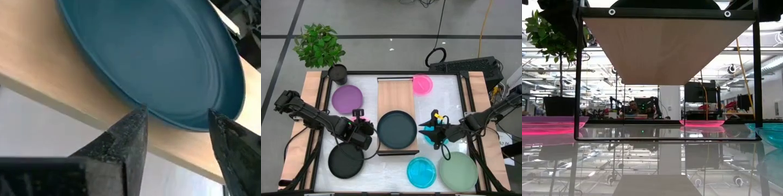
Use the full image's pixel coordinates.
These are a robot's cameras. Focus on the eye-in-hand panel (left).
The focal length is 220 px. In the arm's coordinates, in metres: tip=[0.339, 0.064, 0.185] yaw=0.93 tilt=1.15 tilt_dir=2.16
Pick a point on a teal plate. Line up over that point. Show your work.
Teal plate: pixel (146, 38)
Going straight down, the gripper lands at: (126, 141)
Offset right in the picture ≈ 0.010 m
Offset up in the picture ≈ 0.096 m
Picture right, in the arm's axes = (cos(yaw), sin(yaw)) = (cos(0.93), sin(0.93)) = (0.598, 0.802)
Picture up, in the arm's axes = (-sin(yaw), cos(yaw)) = (-0.802, 0.598)
Move = offset right · picture right + offset up · picture up = 0.010 · (0.598, 0.802) + 0.096 · (-0.802, 0.598) = (-0.071, 0.065) m
Target = tip + move = (0.339, 0.064) + (-0.071, 0.065) = (0.268, 0.129) m
Length of the move = √((-0.071)² + 0.065²) = 0.096 m
Lined up already (within 0.02 m)? 0.096 ≥ 0.02, so no
